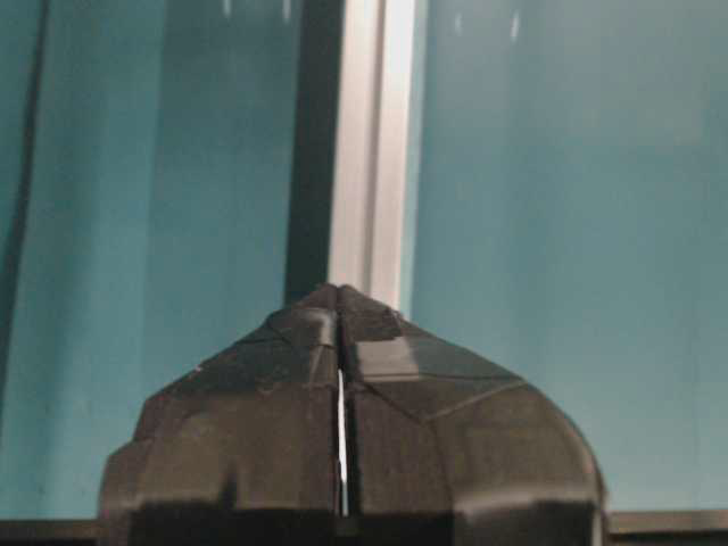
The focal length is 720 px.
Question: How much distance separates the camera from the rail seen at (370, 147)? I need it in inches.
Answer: About 12.7 in from the camera.

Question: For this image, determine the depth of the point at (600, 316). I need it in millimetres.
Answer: It's 366 mm away.

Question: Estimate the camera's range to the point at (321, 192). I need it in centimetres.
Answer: Approximately 36.9 cm.

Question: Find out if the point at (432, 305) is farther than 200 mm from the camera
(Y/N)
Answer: Y

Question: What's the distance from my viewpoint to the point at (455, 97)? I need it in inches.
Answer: Its depth is about 14.9 in.

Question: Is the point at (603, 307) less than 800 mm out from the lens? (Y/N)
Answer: Y

